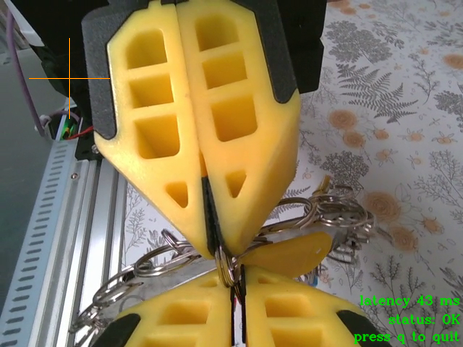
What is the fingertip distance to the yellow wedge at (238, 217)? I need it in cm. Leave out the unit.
3.9
